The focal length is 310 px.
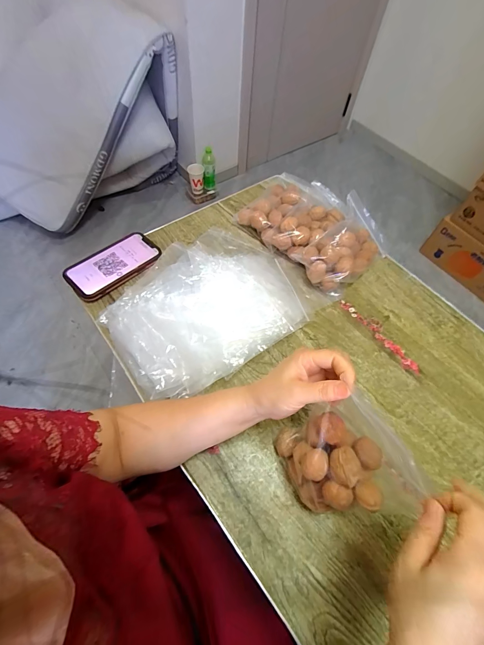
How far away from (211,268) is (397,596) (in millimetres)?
447

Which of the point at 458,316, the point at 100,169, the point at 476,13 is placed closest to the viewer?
the point at 458,316

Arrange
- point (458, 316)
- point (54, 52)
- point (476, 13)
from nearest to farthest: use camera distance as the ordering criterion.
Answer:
1. point (458, 316)
2. point (54, 52)
3. point (476, 13)

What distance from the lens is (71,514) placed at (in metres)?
0.242

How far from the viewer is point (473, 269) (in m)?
1.341

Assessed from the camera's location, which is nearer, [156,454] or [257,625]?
[156,454]

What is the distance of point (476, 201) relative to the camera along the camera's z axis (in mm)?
1233

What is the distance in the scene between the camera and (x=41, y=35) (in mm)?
996

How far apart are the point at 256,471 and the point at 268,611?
0.240 metres

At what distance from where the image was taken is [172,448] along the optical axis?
367 mm

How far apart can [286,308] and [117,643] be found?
414 mm

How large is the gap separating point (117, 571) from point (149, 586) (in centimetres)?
3.1

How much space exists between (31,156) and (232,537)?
1.391 m

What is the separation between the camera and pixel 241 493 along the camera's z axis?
1.296 ft

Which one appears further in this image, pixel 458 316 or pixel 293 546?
pixel 458 316

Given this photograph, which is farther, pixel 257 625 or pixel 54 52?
pixel 54 52

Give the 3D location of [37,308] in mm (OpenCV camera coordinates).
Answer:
(-805, -57, 1225)

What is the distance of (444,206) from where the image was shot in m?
1.679

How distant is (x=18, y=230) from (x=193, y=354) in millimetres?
1354

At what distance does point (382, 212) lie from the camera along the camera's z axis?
1.629m

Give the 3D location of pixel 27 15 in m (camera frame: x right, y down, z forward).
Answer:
(-0.671, -0.959, 0.970)

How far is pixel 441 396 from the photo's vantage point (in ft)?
1.563

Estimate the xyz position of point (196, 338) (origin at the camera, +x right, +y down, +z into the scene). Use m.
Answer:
(-0.066, 0.023, 0.458)
